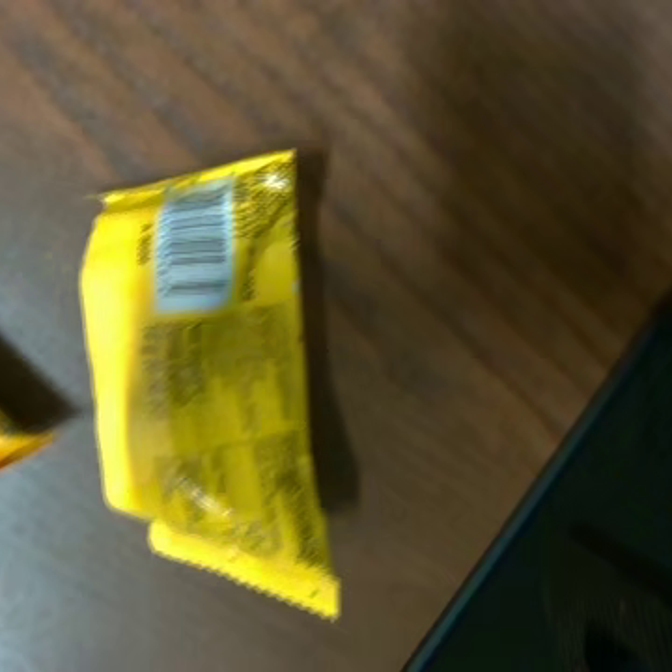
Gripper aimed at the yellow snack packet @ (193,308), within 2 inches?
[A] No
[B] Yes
B
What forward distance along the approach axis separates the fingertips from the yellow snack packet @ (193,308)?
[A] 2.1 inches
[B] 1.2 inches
A
